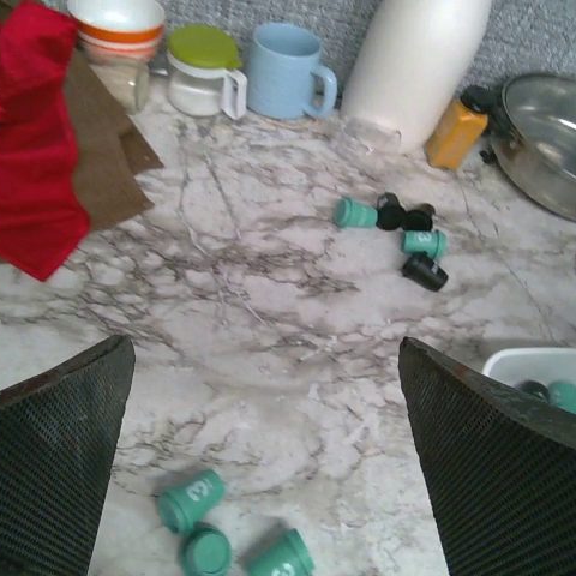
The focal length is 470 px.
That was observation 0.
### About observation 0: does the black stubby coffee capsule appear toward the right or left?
right

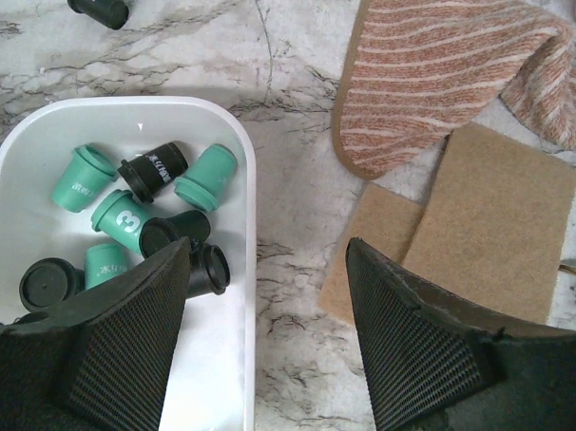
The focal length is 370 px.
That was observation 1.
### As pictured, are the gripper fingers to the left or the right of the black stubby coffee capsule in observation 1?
right

